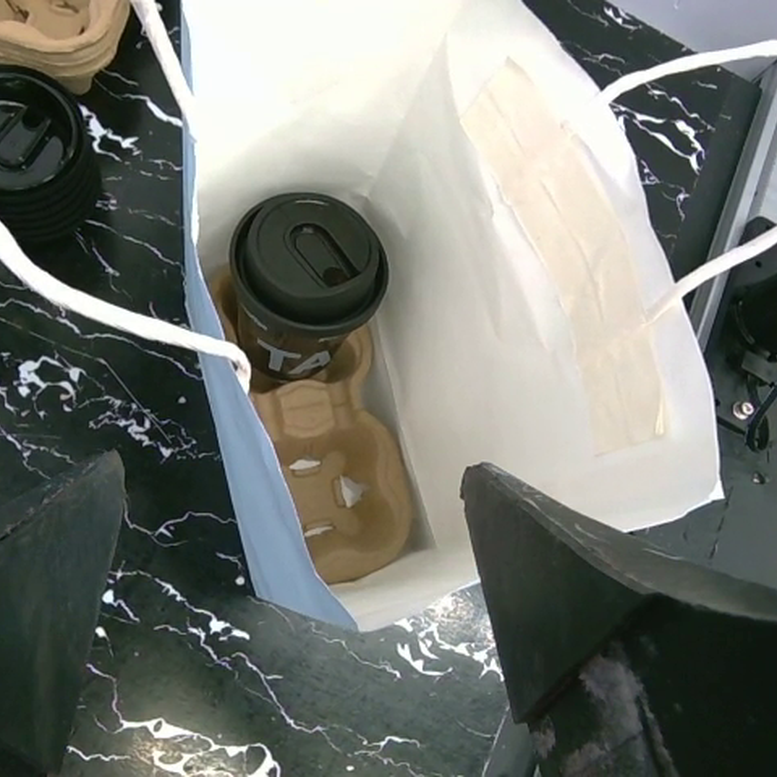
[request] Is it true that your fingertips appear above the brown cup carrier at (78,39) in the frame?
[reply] No.
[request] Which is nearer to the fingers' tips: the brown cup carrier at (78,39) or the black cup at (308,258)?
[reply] The black cup is nearer.
